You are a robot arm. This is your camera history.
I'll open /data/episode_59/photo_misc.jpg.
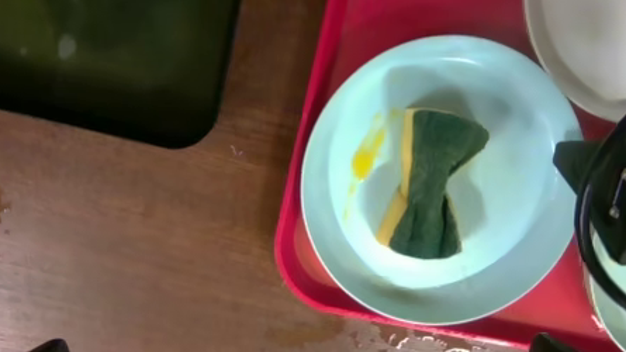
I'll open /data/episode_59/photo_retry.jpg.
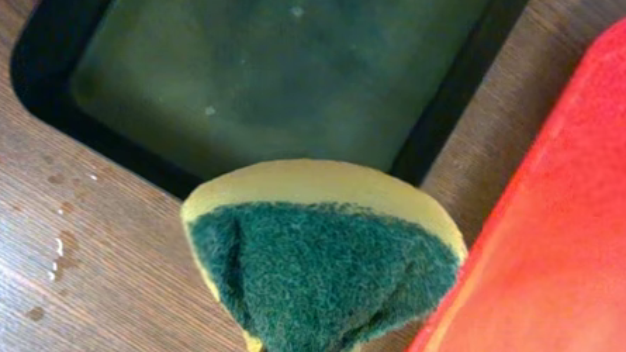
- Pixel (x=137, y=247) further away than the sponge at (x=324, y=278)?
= Yes.
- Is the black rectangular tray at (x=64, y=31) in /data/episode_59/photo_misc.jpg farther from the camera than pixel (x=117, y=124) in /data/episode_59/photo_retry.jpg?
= Yes.
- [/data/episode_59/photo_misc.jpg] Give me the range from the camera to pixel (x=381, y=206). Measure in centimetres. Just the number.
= 31.2
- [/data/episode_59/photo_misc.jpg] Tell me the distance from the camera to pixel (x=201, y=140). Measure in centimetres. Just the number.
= 30.0
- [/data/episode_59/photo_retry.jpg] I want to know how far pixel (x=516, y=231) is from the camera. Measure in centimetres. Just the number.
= 25.6
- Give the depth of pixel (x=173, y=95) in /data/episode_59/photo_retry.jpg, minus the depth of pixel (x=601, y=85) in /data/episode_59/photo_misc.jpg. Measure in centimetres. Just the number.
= -6.6
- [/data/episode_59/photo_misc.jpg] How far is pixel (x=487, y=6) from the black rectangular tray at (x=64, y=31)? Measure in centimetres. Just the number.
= 27.0
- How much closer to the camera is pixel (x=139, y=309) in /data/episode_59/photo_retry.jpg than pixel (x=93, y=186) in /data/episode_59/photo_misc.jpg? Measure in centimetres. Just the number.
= 5.3
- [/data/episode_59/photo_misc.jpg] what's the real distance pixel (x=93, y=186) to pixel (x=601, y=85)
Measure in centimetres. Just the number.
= 34.5
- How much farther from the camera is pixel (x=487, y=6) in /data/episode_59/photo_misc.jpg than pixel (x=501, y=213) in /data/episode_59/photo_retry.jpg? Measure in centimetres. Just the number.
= 4.9
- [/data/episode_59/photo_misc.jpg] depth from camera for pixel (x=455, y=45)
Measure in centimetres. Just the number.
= 28.9
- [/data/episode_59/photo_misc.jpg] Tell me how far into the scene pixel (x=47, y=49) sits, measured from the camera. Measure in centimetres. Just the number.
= 28.6
